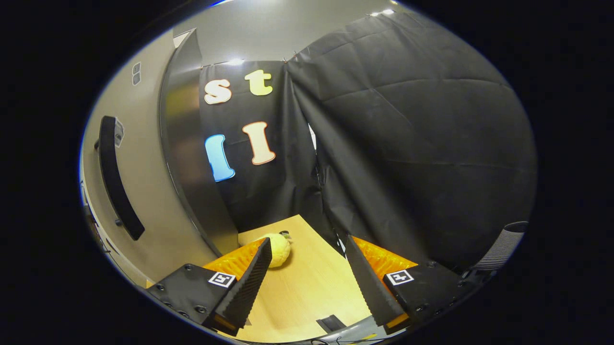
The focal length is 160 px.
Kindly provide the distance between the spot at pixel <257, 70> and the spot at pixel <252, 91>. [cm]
approx. 26.0 cm
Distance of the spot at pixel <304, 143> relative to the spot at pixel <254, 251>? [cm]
approx. 90.6 cm
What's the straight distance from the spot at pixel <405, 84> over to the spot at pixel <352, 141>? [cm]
approx. 38.4 cm
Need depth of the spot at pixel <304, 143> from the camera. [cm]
approx. 96.2 cm
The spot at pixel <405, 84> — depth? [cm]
approx. 35.9 cm
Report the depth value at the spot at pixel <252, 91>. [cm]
approx. 84.9 cm
